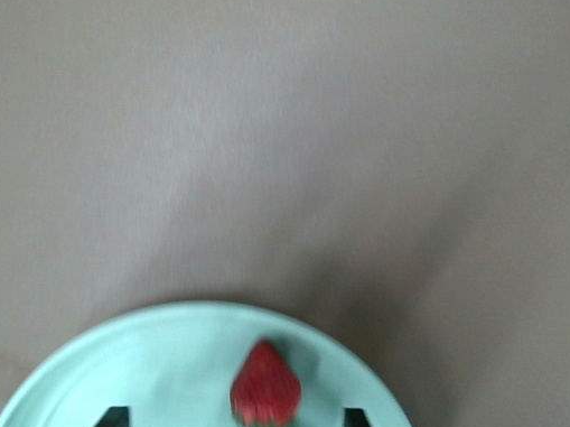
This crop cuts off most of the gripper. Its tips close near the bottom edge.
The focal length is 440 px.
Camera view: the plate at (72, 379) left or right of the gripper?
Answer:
In the photo, the plate at (72, 379) is found to the left of the gripper.
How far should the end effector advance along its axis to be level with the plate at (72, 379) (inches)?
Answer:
Counting only the direction the gripper points, the plate at (72, 379) is ahead of the jaw tips by 1.1 inches.
